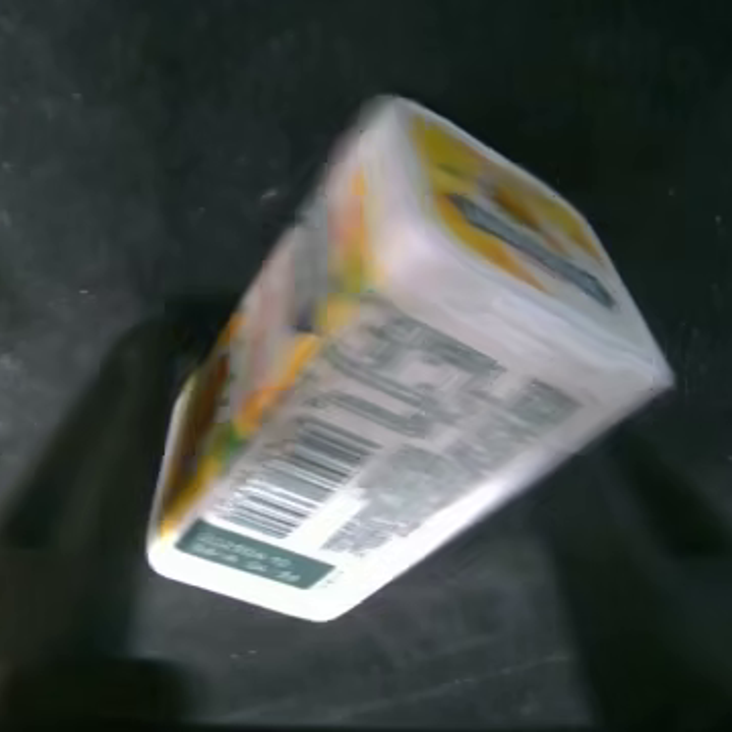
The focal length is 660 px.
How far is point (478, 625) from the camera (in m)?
0.207
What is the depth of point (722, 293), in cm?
11.8
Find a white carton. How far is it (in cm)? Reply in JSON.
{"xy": [397, 367], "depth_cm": 8.1}
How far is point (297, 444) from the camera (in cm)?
9.1
